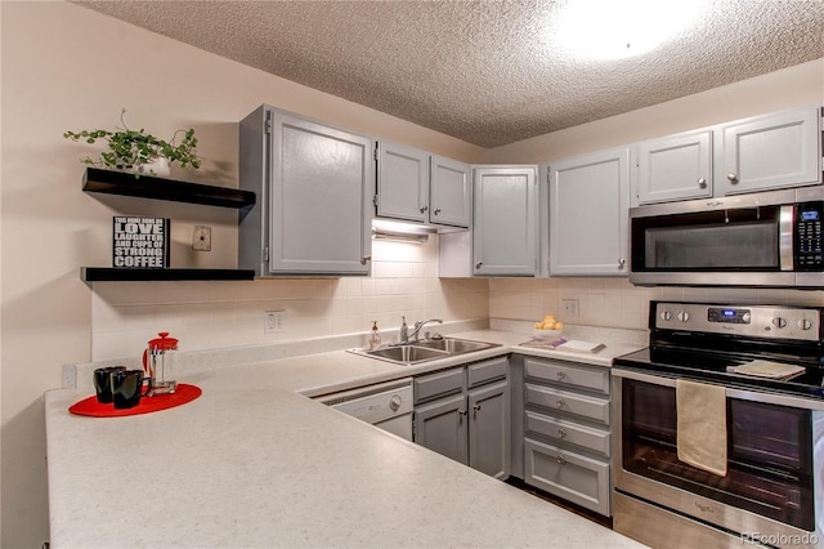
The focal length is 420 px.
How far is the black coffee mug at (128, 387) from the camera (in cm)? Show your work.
Edge pixels: (110, 387), (151, 387)
Actual size ≈ 13.4 cm
Size in the image = 151 - 110 = 41 px
Depth = focal length × actual size / size in the image = 420 × 13.4 / 41 = 137.3 cm
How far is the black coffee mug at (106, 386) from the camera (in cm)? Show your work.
Edge pixels: (117, 365), (101, 403)
Actual size ≈ 13.8 cm
Size in the image = √((117 - 101)² + (403 - 365)²) = 41 px
Depth = focal length × actual size / size in the image = 420 × 13.8 / 41 = 141.4 cm
